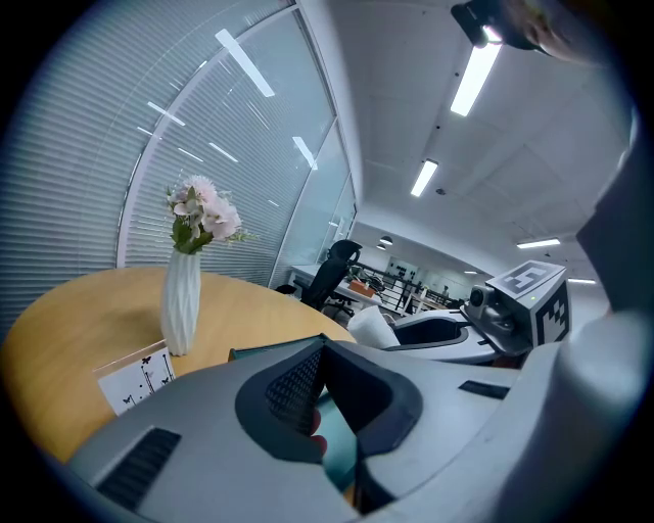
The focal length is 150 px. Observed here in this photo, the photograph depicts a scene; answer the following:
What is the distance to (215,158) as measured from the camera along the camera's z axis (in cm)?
53.7

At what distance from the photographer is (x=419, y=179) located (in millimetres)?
2392

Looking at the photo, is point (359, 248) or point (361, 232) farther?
point (361, 232)

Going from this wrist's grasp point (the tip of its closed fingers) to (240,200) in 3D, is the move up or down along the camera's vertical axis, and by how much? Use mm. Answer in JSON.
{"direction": "up", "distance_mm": 408}

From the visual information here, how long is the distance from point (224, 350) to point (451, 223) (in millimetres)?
5027

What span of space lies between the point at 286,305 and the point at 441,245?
455.3cm

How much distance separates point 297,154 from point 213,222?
1179mm

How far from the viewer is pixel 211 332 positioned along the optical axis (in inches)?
12.88

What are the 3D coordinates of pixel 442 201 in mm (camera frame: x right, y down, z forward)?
(3092, -1622, 3421)

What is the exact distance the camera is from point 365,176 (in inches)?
130.42

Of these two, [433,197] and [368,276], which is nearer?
[368,276]

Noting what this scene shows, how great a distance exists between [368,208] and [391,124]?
228.1 cm

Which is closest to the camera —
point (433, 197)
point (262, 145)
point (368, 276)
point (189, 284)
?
point (189, 284)

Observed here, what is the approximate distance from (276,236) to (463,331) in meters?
1.302

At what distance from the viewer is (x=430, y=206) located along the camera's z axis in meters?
3.632

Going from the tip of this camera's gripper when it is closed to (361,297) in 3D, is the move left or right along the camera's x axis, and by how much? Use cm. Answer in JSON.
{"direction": "right", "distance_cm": 33.1}

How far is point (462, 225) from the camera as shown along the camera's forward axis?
340.5 centimetres

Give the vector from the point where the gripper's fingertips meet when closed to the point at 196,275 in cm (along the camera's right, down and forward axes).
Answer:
(-23.9, -3.0, 11.4)

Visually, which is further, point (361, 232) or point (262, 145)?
point (361, 232)

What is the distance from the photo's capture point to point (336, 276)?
1.058 meters

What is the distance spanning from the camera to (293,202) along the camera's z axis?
4.226 ft

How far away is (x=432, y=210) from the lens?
11.945ft

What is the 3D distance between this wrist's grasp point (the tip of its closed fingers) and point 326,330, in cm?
53.4

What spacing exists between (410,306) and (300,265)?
3.476 m

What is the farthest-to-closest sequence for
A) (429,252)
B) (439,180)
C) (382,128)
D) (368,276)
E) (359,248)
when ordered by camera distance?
1. (429,252)
2. (439,180)
3. (382,128)
4. (368,276)
5. (359,248)

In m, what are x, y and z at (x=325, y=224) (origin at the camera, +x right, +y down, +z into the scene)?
(-0.031, -0.554, 2.213)

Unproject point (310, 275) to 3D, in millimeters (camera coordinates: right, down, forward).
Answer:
(-184, 140, 1615)
